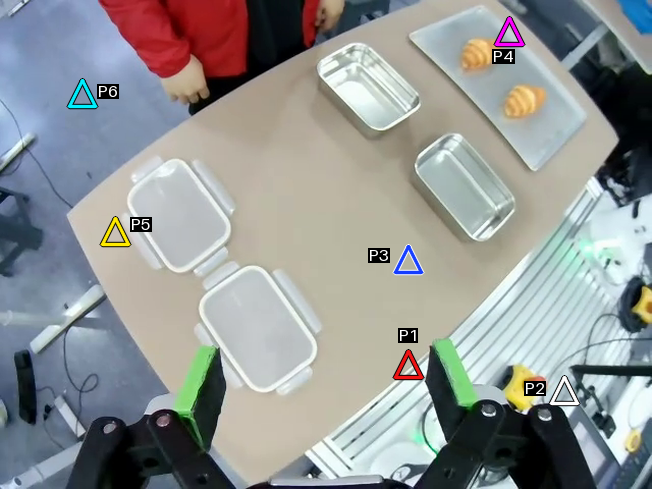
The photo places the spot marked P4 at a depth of 771 mm.
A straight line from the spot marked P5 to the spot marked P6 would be 1592 mm long.
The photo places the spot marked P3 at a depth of 626 mm.
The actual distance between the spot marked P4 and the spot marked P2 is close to 940 mm.
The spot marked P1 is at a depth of 591 mm.
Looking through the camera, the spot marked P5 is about 581 mm away.
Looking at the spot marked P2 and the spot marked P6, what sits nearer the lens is the spot marked P2.
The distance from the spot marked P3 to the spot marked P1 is 179 mm.
